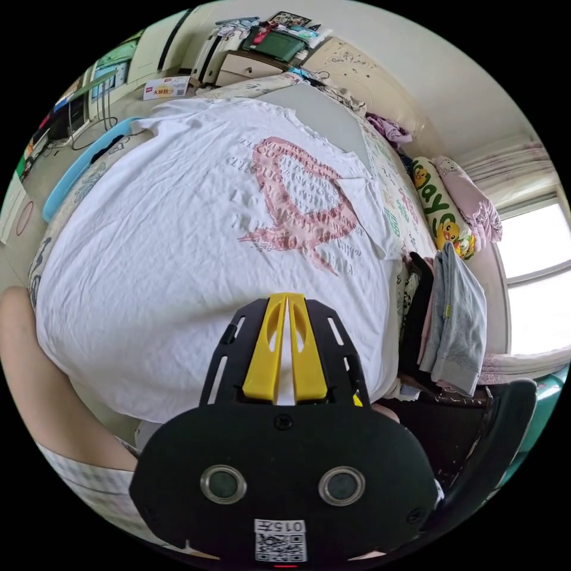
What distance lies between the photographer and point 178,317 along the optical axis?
17.1 centimetres

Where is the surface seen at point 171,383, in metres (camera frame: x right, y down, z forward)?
(-0.140, 0.111, 0.154)

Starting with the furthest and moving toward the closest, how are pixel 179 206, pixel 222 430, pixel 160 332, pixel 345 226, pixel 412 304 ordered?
pixel 412 304
pixel 345 226
pixel 179 206
pixel 160 332
pixel 222 430

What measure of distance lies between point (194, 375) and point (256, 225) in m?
0.23

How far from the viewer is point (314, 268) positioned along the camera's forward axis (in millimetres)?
285

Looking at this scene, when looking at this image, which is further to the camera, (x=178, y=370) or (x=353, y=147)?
(x=353, y=147)

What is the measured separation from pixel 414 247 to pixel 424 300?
337 mm

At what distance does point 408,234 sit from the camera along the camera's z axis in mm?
631

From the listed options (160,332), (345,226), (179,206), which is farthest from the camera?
(345,226)

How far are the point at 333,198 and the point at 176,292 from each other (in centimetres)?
38.0

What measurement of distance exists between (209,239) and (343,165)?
19.70 inches

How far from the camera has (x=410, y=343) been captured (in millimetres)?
422

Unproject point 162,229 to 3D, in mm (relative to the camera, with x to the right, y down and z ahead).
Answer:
(-165, -81, 176)

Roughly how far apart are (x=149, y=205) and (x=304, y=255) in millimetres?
257

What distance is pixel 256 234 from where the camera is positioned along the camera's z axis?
0.790 ft

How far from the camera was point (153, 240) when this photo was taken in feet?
0.55

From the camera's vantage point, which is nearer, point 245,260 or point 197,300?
point 197,300

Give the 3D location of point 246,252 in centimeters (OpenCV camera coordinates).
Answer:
(-5.8, -5.5, 22.9)

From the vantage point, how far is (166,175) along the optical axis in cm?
18.2

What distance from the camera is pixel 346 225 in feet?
1.18

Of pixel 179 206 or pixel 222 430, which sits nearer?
pixel 222 430

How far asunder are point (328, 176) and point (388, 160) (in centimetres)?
107.5

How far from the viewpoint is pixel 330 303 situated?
0.951 ft
